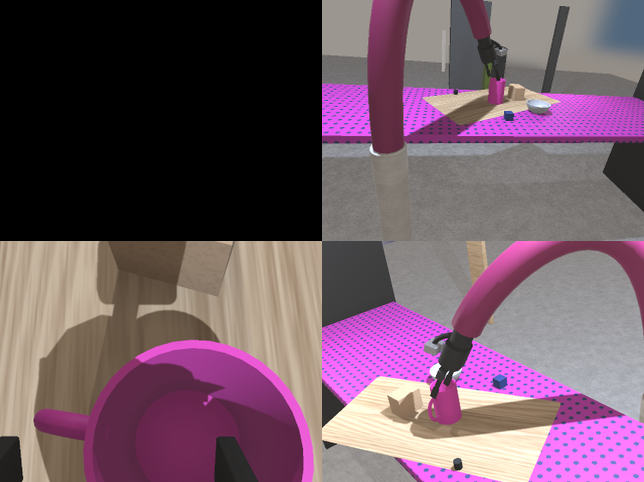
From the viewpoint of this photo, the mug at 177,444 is 8.1 inches away.
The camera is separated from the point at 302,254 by 9.3 inches.
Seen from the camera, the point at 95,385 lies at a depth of 8.8 inches.
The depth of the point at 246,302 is 9.1 inches.
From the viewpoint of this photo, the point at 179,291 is 9.3 inches away.
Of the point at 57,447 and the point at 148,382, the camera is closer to the point at 148,382.
